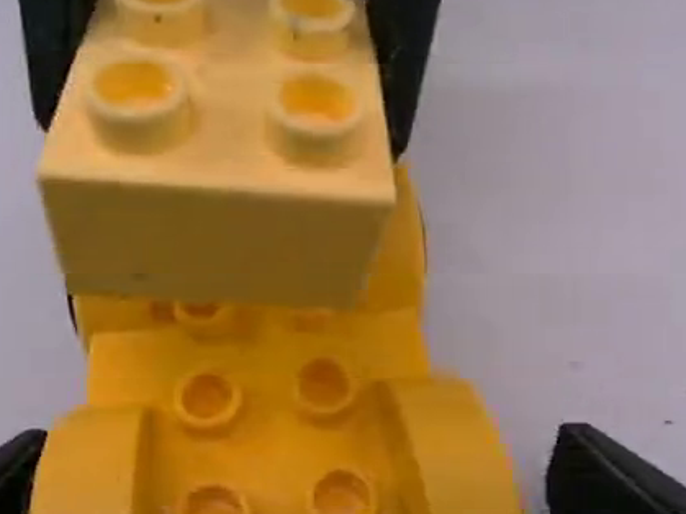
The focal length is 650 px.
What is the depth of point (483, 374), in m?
0.12
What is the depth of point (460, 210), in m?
0.15
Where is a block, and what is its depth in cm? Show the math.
Pixel: (213, 234)
Endpoints: (51, 125), (389, 146)
Apparent size = sqrt((389 - 51)^2 + (146 - 125)^2) = 339 px
Physical size: about 3.2 cm
Depth = focal length * physical size / apparent size = 650 * 3.2 / 339 = 6.1 cm
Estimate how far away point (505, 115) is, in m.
0.17
